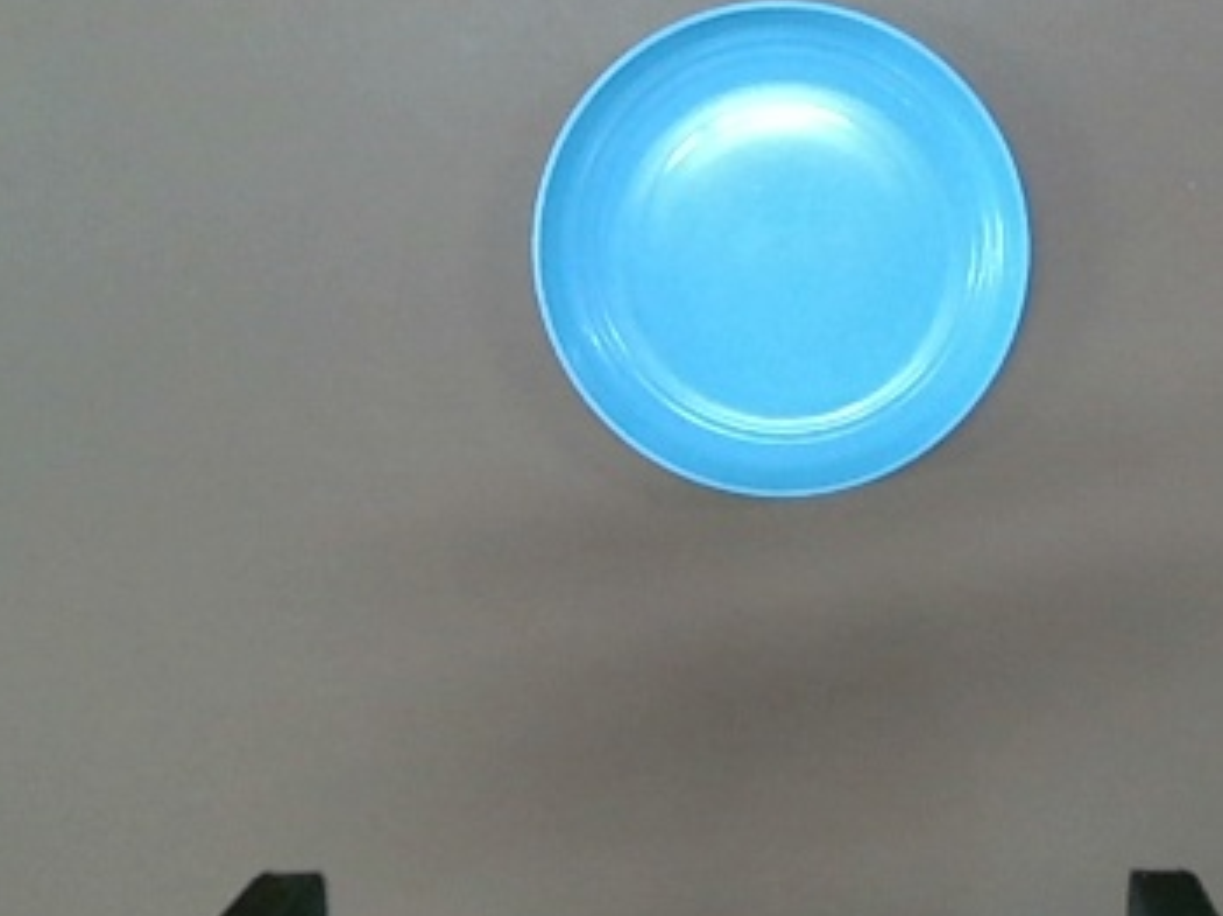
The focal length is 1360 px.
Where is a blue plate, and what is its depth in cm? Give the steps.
Location: (780, 208)
Opposite edges: (782, 1), (782, 494)
Apparent span = 494 - 1 = 493 px
Physical span ≈ 19.6 cm
Depth = focal length × physical span / apparent span = 1360 × 19.6 / 493 = 54.1 cm
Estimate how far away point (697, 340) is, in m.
0.56
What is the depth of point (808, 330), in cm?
56.1
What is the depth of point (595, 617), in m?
0.59
